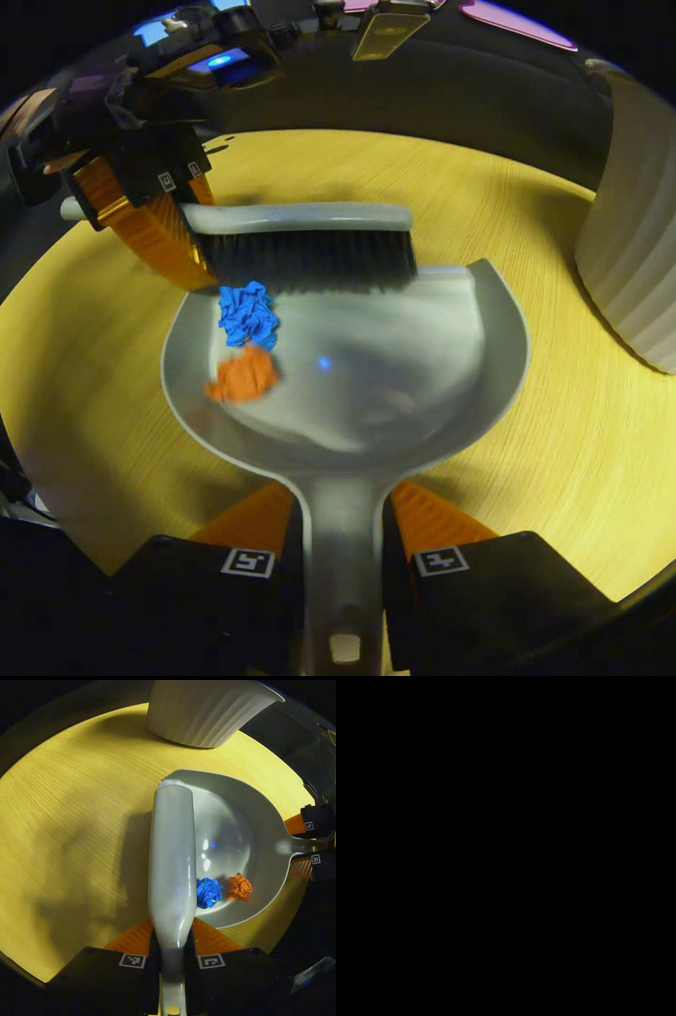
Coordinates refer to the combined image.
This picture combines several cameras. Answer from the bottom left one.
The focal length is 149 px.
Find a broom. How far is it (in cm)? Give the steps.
Location: (172, 857)
Endpoints: (148, 900), (196, 900)
Span in pixels = 196 − 148 = 48 px
Physical span ≈ 3.6 cm
Distance = focal length × physical span ÷ span in pixels = 149 × 3.6 ÷ 48 = 11.2 cm
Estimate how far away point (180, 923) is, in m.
0.10
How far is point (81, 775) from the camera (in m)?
0.17
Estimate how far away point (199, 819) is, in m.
0.18
